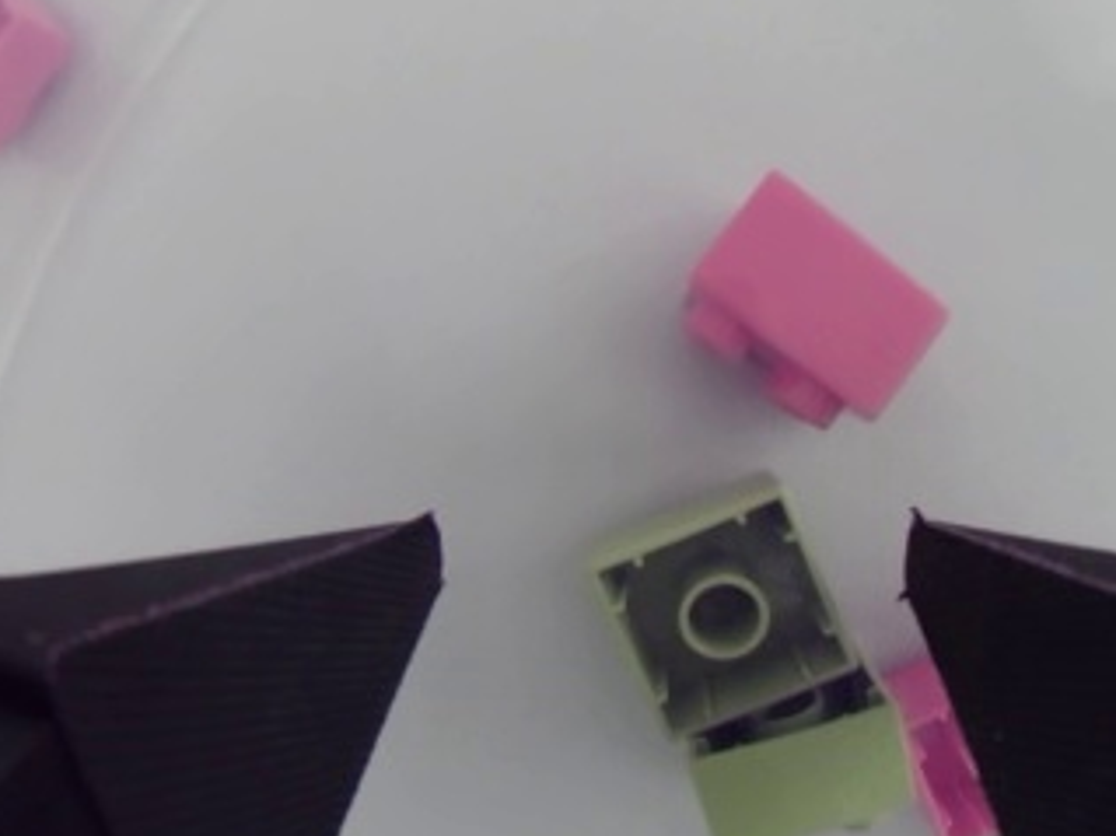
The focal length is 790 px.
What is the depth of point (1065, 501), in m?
0.132
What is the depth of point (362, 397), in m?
0.132
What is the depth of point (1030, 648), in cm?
7.3
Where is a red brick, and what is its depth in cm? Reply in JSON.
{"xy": [816, 292], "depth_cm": 10.3}
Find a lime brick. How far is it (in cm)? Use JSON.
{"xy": [732, 652], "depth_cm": 11.1}
